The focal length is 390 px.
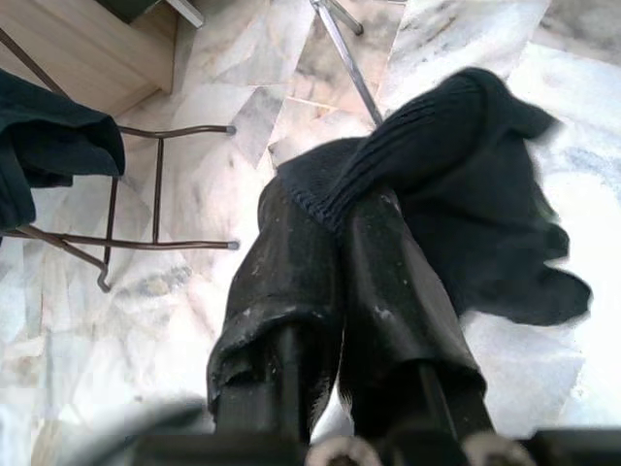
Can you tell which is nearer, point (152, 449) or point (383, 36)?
point (152, 449)

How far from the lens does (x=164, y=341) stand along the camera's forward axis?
123.8 cm

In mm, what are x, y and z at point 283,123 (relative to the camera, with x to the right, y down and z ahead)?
(-80, -315, 1178)

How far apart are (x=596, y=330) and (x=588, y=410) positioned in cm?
13.3

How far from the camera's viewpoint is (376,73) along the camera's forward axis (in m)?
1.048

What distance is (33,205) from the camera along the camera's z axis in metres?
0.604

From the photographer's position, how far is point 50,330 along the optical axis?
157.7 cm

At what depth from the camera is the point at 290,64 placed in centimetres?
122.9

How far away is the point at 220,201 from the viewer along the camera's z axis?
1.240 meters

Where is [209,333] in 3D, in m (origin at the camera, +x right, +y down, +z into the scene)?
(-0.296, 0.304, 1.148)

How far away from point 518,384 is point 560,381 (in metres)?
0.067

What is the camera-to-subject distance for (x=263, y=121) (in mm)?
1226

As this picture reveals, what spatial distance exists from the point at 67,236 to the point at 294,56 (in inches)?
33.52

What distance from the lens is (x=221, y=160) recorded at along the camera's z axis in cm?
128.3

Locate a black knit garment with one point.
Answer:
(466, 194)

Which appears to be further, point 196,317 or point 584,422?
point 196,317

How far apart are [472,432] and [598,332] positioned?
0.775 metres

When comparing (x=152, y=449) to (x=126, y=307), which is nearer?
(x=152, y=449)
